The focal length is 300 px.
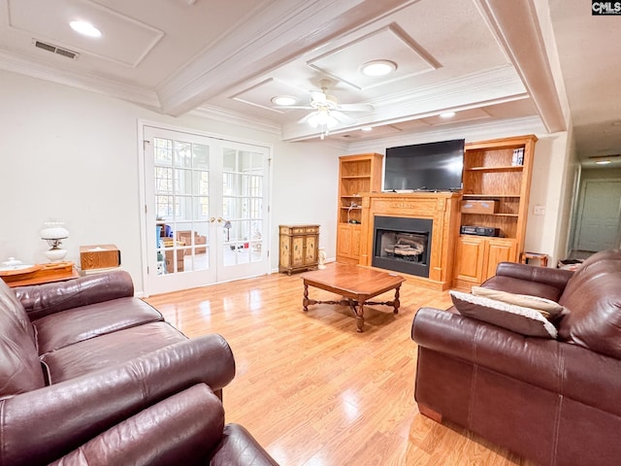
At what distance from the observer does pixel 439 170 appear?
4.43 m

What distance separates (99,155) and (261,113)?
6.87ft

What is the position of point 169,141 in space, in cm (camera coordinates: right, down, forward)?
(-179, -117, 377)

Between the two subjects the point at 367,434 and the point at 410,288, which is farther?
the point at 410,288

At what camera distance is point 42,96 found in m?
2.87

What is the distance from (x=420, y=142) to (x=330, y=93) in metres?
2.25

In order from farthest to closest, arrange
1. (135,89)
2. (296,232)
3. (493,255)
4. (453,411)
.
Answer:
(296,232) → (493,255) → (135,89) → (453,411)

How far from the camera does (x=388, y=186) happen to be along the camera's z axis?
5.05 metres

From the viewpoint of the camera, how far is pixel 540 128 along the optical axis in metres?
3.94

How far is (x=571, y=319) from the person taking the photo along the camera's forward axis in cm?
138

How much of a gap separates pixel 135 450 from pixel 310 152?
5.14m

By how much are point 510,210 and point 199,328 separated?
441 cm

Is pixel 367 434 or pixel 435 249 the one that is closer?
pixel 367 434

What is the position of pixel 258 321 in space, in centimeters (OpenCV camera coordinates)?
(-54, 92, 308)

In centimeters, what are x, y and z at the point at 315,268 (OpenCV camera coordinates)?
(10, 65, 543)

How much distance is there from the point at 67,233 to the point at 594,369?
152 inches

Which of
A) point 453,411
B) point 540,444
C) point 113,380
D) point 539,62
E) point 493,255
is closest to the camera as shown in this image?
point 113,380

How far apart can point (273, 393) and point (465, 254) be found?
3567 millimetres

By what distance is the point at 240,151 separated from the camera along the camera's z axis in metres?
4.51

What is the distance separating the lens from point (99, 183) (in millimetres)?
3285

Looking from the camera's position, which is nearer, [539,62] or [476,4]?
[476,4]

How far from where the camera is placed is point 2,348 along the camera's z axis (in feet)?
3.27

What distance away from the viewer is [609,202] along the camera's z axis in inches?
337
